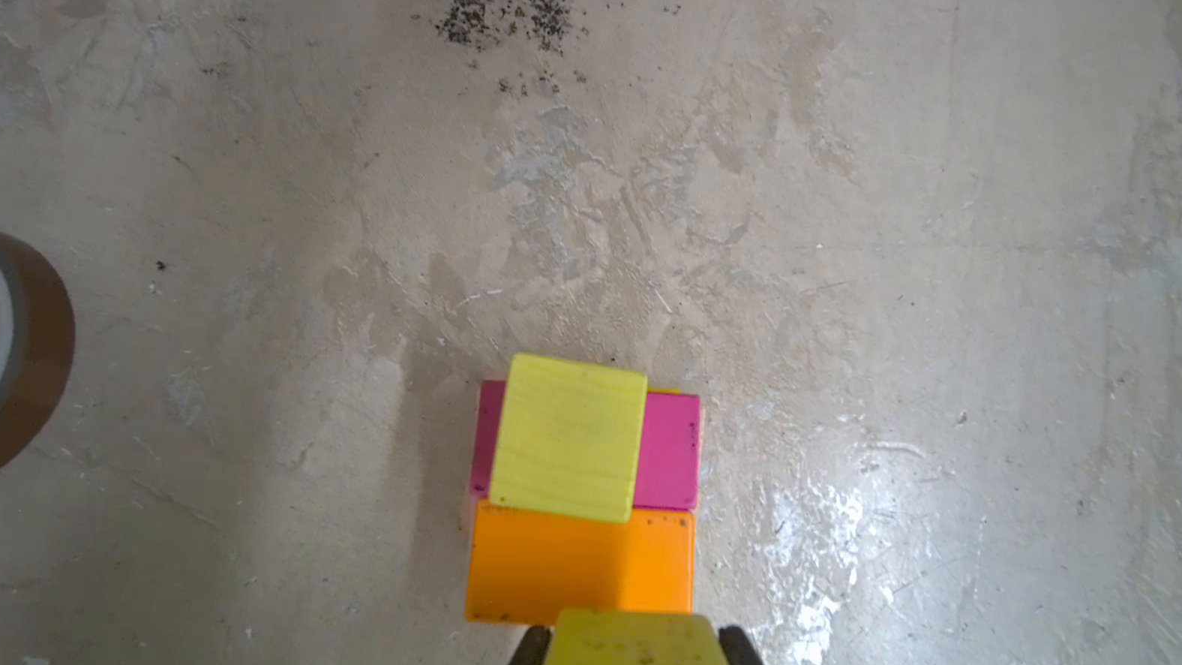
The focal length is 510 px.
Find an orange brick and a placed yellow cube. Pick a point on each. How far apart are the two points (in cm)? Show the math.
Orange brick: pixel (578, 566), depth ~ 13.1 cm
Placed yellow cube: pixel (567, 438), depth ~ 10.6 cm
Offset across the image ~ 3.4 cm
Depth offset = 13.1 - 10.6 = 2.5 cm
Straight-line distance = sqrt(offset across the image**2 + depth offset**2) = sqrt(3.4**2 + 2.5**2) = 4.2 cm
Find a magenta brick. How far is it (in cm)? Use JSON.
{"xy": [670, 449], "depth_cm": 13.6}
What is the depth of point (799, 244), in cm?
19.5
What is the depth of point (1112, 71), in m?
0.21
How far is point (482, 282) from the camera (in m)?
0.19
